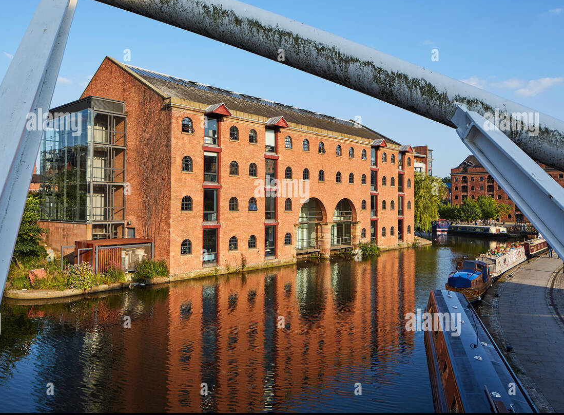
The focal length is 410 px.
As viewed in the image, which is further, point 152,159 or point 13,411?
point 152,159

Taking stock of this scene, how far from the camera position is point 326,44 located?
259 centimetres

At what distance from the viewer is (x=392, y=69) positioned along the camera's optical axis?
260 cm

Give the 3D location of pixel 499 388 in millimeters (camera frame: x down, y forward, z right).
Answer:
(3398, 7620, 4086)

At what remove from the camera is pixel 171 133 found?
23385 millimetres

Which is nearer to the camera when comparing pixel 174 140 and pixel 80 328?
pixel 80 328

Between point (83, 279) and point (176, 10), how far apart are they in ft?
64.2

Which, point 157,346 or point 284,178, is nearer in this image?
point 157,346

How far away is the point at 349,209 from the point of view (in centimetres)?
3882

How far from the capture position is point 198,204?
973 inches

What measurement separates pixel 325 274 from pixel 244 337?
13417 mm

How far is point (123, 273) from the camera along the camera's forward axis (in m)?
21.4

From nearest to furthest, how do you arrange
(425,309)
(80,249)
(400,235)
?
(425,309) → (80,249) → (400,235)

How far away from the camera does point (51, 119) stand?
26.0m

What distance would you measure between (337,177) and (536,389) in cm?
2690

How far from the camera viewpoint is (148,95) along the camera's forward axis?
24967 millimetres

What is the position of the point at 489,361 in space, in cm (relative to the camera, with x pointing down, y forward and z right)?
(336, 886, 453)

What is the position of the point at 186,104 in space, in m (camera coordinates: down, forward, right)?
(-6.05, 24.04, -5.65)

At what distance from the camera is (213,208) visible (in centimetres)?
2584

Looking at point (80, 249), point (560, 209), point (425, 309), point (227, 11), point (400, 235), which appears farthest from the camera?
point (400, 235)

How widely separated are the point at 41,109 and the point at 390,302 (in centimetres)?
1873

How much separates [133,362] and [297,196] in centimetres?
2175

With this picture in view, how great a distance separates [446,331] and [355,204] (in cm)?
2714
